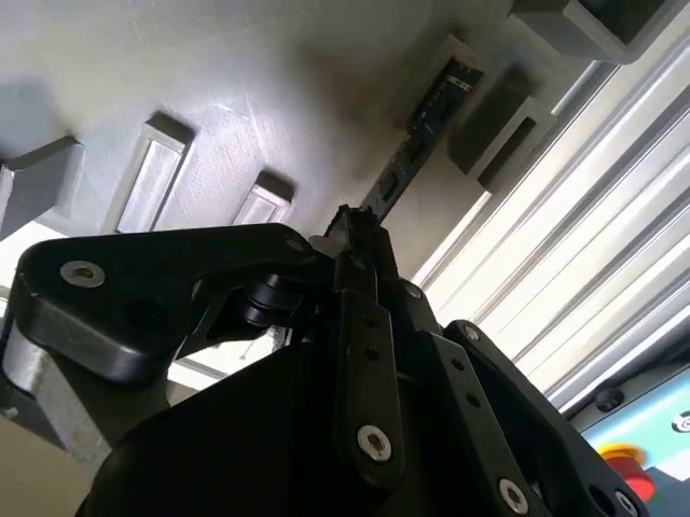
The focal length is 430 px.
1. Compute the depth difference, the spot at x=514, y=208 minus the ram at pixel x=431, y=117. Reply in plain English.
The distance from the camera to the spot at x=514, y=208 minus the distance to the ram at pixel x=431, y=117 comes out to 50 millimeters.
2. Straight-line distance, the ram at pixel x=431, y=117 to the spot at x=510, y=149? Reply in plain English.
The 3D distance between the ram at pixel x=431, y=117 and the spot at x=510, y=149 comes to 34 millimeters.
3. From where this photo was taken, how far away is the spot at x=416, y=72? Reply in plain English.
From where the picture was taken, the spot at x=416, y=72 is about 164 millimeters away.
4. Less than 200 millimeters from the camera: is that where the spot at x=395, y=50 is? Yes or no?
Yes
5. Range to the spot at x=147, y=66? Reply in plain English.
The camera is separated from the spot at x=147, y=66 by 159 millimeters.
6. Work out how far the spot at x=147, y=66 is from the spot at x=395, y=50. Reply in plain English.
Measured point to point, the spot at x=147, y=66 and the spot at x=395, y=50 are 93 millimeters apart.
